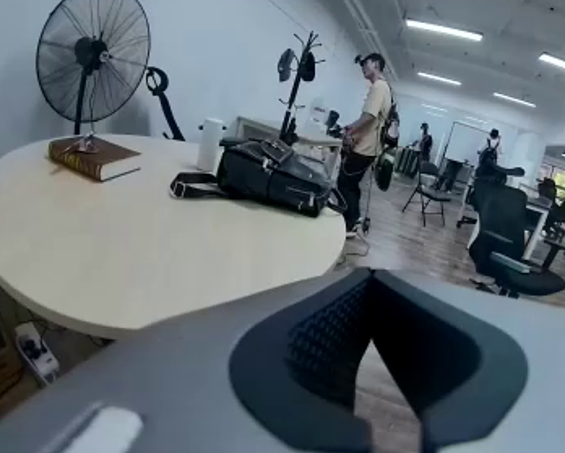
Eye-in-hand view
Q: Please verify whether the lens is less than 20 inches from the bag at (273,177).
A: no
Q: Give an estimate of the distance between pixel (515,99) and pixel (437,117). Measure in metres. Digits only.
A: 1.920
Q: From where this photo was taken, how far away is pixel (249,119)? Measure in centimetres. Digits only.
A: 267.8
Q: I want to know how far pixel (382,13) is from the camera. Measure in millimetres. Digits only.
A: 2936
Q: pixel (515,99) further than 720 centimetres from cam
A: no
